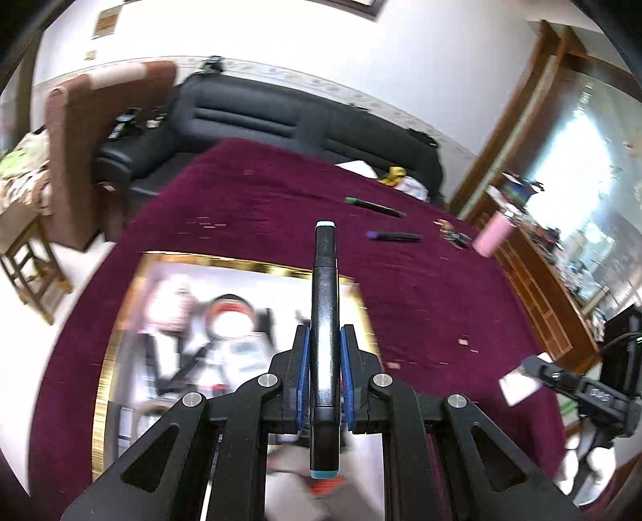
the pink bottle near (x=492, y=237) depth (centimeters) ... 59.0
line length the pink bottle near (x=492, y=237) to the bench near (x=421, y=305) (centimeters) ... 43.5
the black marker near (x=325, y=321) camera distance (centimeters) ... 11.2
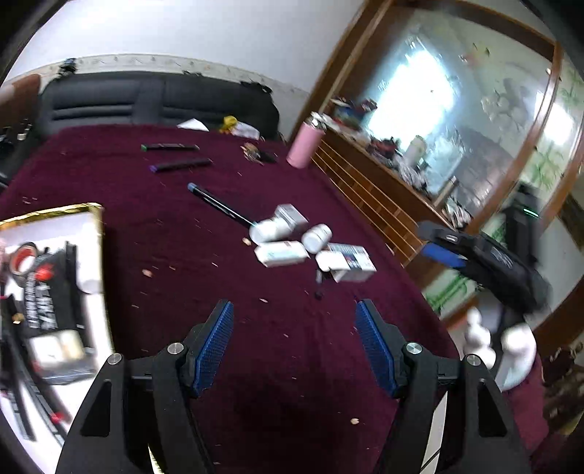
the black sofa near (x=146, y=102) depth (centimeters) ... 91.1
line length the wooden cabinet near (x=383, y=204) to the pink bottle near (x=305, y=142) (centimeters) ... 61.6
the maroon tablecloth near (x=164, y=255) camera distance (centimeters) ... 25.7
